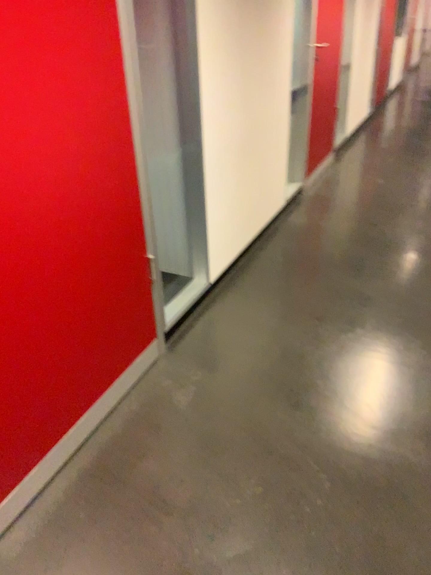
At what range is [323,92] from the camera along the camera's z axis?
4.00 metres

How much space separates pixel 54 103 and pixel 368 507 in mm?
1474

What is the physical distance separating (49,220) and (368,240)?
2.27 meters

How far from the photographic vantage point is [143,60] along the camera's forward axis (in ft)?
6.98

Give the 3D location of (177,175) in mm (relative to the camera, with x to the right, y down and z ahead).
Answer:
(-182, -517, 2338)

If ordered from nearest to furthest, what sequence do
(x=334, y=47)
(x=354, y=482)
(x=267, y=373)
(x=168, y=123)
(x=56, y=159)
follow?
(x=56, y=159), (x=354, y=482), (x=267, y=373), (x=168, y=123), (x=334, y=47)

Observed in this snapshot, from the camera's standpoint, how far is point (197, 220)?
238cm

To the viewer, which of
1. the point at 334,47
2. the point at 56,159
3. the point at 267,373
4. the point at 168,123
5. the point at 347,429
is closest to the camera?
the point at 56,159

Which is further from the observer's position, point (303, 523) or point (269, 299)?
point (269, 299)

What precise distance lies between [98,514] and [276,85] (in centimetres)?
244

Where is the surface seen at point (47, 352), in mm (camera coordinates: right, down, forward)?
(-505, 215, 1444)

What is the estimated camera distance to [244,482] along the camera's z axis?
5.05ft

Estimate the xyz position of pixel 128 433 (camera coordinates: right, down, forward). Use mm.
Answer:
(-315, 554, 1744)

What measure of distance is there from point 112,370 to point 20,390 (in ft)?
1.51

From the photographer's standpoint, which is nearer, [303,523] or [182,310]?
[303,523]

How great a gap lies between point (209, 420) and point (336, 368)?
60 centimetres

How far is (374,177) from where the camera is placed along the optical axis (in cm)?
423

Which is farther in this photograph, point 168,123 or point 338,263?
point 338,263

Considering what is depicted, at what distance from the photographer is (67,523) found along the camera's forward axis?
144 cm

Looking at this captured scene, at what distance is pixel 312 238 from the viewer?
3.15 meters

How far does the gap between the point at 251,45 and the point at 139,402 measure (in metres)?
1.81

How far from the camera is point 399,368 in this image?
78.4 inches

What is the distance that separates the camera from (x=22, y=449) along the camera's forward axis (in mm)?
1431
